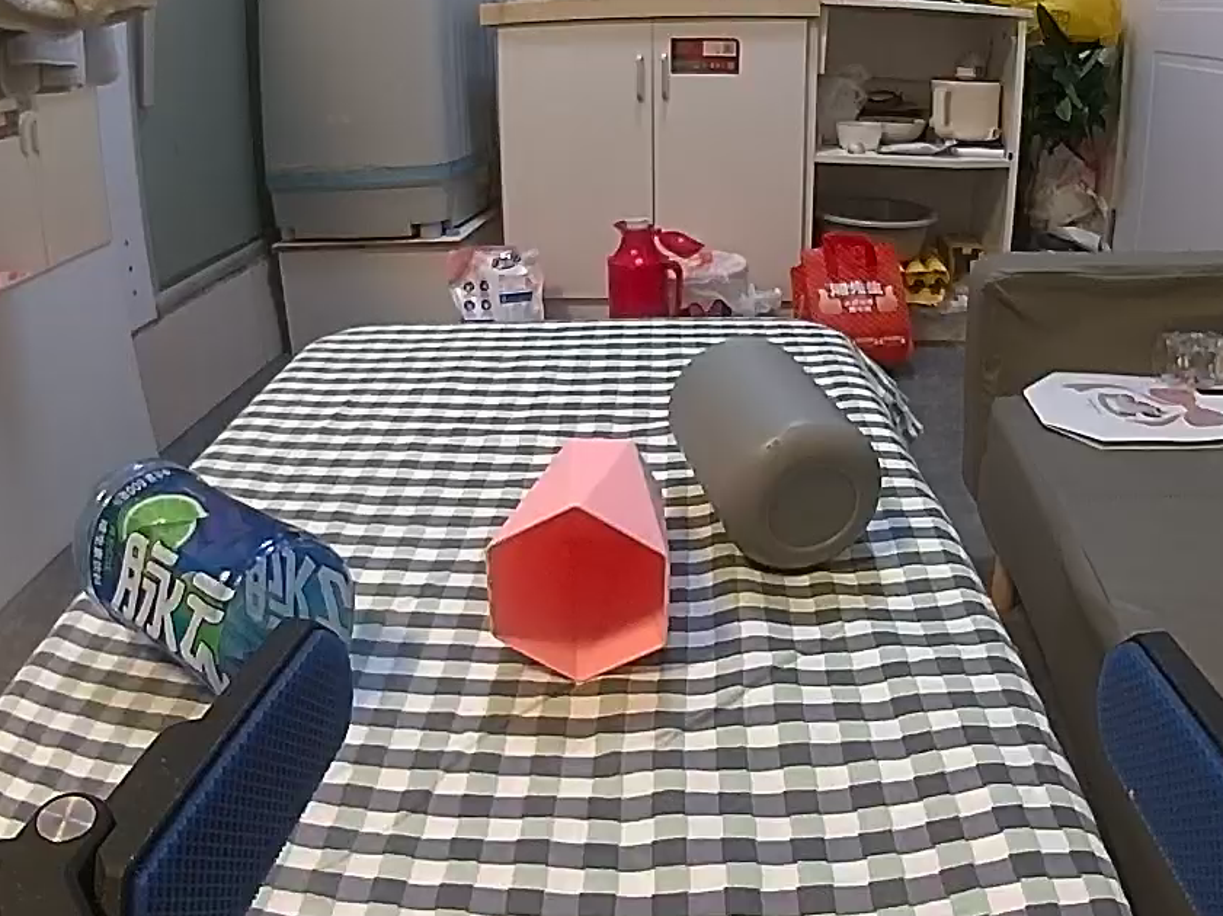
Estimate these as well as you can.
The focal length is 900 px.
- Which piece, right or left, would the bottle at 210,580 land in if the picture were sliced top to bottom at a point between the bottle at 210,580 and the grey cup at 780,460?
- left
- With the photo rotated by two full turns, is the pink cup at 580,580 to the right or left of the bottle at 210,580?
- right
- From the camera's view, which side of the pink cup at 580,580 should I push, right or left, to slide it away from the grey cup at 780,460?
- right
